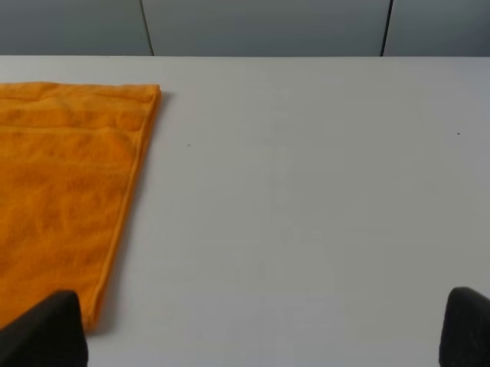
- Please say distance from gripper finger tip until the towel near [66, 183].
- The distance separating the towel near [66, 183] from the fingertips is 42.3 cm.
